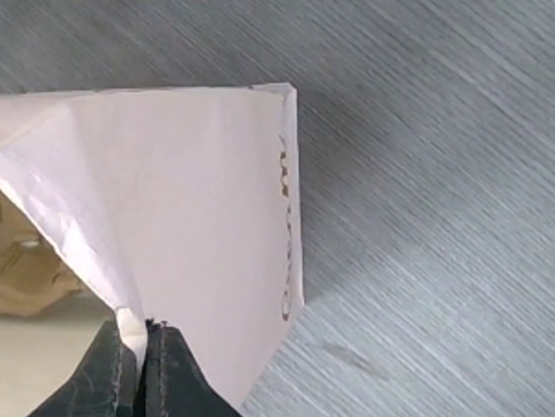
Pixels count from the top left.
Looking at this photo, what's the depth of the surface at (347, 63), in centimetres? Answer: Estimated at 35.6 centimetres.
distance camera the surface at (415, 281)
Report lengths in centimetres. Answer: The depth is 36.7 centimetres.
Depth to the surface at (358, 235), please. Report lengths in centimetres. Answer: Maybe 36.9 centimetres.
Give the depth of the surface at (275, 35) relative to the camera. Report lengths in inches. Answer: That's 14.2 inches.
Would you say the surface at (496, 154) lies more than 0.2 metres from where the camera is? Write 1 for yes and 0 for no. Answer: 1
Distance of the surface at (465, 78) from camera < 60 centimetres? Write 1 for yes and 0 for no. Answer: 1
